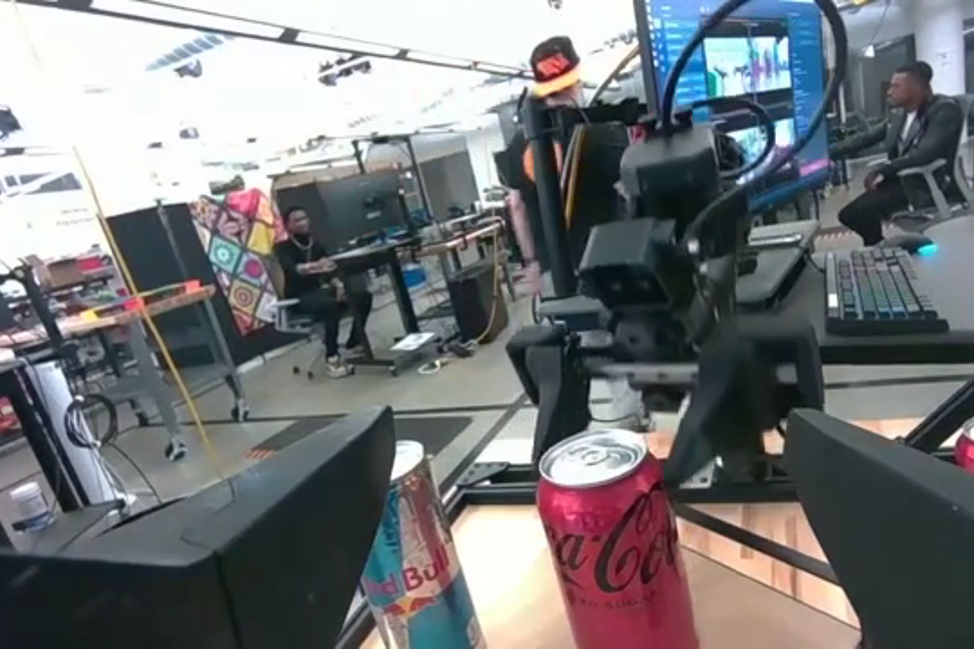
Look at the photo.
**TCP to the blue can located at (415,586), side/vertical/depth components? Reply in plain English.**
Approximately 7.4 centimeters to the left, 17.0 centimeters down and 13.8 centimeters forward.

**Which gripper-frame move puts the fingers right at the red can located at (603,503)? Answer in a sentence.**
The red can located at (603,503) is 1.8 centimeters to the right, 10.5 centimeters down and 11.9 centimeters forward.

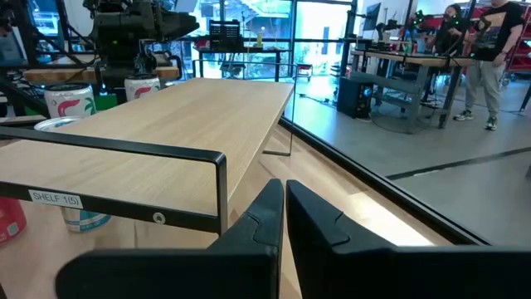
**TCP to the red can located at (17,219), side/vertical/depth components? Reply in plain English.**
Approximately 30.4 centimeters to the left, 13.8 centimeters down and 17.1 centimeters forward.

**Which gripper-frame move puts the fingers right at the silver can located at (81,220)? Answer in a sentence.**
The silver can located at (81,220) is 22.7 centimeters to the left, 13.9 centimeters down and 17.0 centimeters forward.

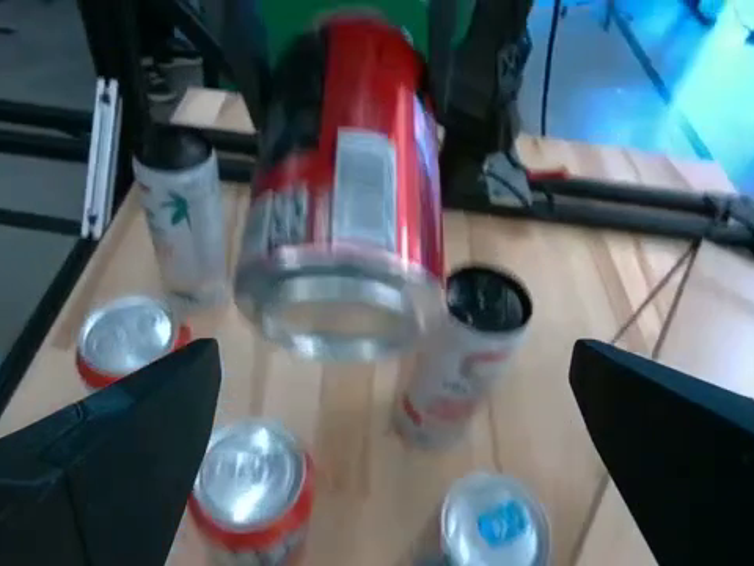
**TCP to the blue-topped can located at (494,519), side/vertical/depth components? Reply in plain English.**
Approximately 5.1 centimeters to the right, 13.2 centimeters down and 8.6 centimeters forward.

